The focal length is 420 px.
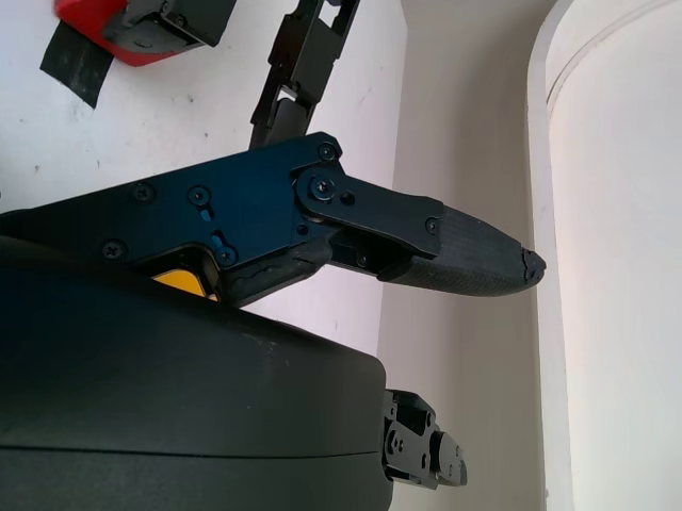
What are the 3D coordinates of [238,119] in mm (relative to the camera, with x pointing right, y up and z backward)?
(-91, 111, -338)

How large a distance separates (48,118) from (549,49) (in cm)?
103.6

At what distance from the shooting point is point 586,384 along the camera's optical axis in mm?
770

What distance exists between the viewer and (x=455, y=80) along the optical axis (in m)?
0.937

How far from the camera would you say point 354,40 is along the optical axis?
0.609 m

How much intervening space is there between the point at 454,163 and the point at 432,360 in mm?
423

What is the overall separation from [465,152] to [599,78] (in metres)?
0.530

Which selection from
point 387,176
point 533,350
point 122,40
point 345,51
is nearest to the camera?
point 122,40

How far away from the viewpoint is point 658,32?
42.75 inches

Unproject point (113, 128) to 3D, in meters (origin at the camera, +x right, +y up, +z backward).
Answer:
(-0.130, 0.071, -0.229)

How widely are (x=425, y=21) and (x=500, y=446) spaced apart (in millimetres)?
906

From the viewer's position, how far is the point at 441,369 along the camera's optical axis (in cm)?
67.3

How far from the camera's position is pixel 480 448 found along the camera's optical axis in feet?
2.098

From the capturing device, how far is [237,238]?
82 mm

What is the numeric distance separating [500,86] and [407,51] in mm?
225

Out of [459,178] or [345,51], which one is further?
[459,178]

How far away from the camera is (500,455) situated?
637mm

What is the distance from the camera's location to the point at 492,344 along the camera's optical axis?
0.691 meters

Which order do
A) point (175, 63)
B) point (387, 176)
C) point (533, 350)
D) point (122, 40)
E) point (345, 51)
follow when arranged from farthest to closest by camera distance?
point (387, 176), point (533, 350), point (345, 51), point (175, 63), point (122, 40)

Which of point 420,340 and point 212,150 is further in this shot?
point 420,340

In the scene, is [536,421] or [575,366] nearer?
[536,421]

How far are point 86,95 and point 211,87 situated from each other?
0.107 m

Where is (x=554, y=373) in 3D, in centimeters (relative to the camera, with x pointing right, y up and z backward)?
(31.1, -17.7, -63.2)
